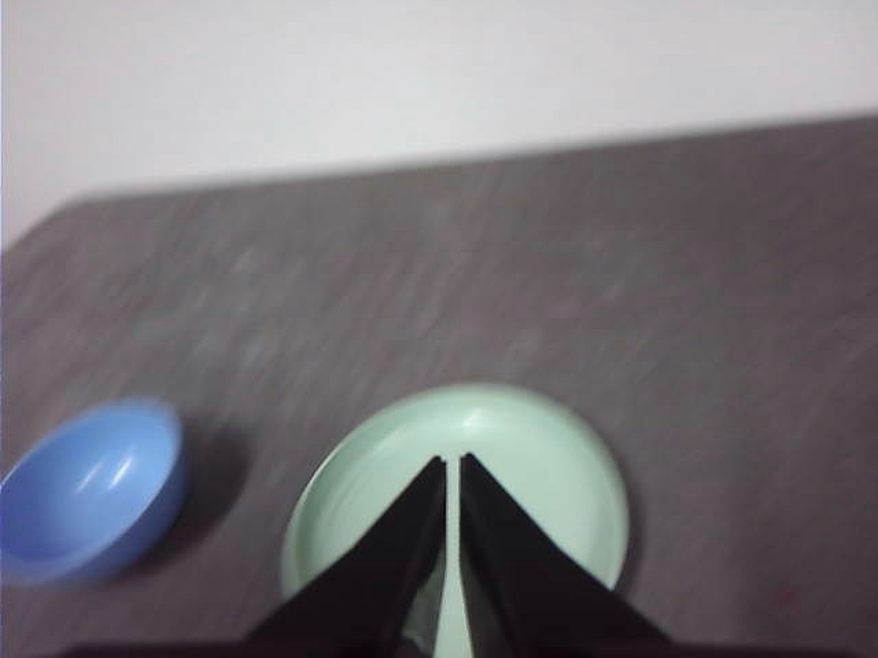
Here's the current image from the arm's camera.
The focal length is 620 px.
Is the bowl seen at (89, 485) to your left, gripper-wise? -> yes
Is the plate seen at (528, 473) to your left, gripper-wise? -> no
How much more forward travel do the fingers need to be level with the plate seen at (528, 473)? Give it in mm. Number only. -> 237
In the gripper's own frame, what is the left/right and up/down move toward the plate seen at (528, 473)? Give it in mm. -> 51 right; 163 down
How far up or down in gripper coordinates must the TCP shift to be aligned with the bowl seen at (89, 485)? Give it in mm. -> 209 down
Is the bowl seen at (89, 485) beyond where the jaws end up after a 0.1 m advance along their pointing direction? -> yes
